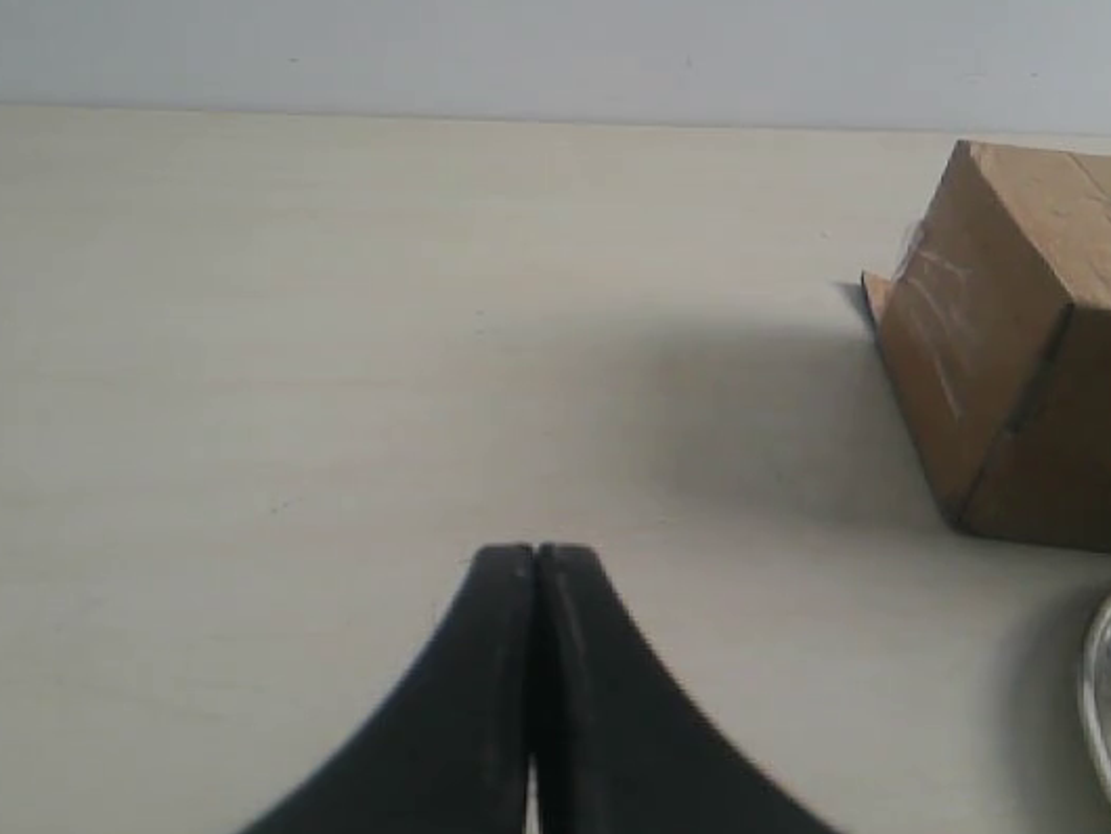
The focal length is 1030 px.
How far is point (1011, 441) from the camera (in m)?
0.372
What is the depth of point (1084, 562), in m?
0.394
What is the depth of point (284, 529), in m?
0.371
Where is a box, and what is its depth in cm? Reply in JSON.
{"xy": [1042, 350], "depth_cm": 35.4}
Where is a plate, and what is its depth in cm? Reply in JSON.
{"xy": [1105, 696], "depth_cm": 32.9}
